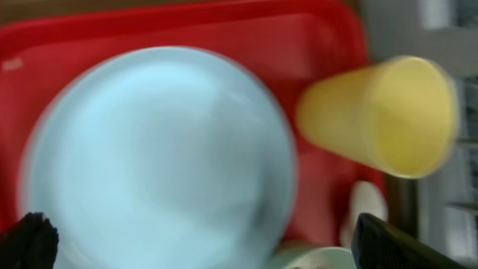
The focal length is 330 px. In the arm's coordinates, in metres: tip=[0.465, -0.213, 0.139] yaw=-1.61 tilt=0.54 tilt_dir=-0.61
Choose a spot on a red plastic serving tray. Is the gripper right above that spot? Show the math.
Red plastic serving tray: at (290, 34)
Going straight down, the gripper lands at: (140, 160)
Gap right in the image ≈ 0.120 m
Gap up in the image ≈ 0.099 m
Image right, in the arm's axes = (cos(yaw), sin(yaw)) = (cos(-1.61), sin(-1.61)) = (-0.039, -0.999)
Image up, in the arm's axes = (-sin(yaw), cos(yaw)) = (0.999, -0.039)
Move = gap right · image right + gap up · image up = 0.120 · (-0.039, -0.999) + 0.099 · (0.999, -0.039) = (0.094, -0.124) m
New position = tip + move = (0.465, -0.213) + (0.094, -0.124) = (0.559, -0.337) m
Distance to move = √(0.094² + (-0.124)²) = 0.156 m
Lined up (within 0.02 m)? 0.156 ≥ 0.02, so no
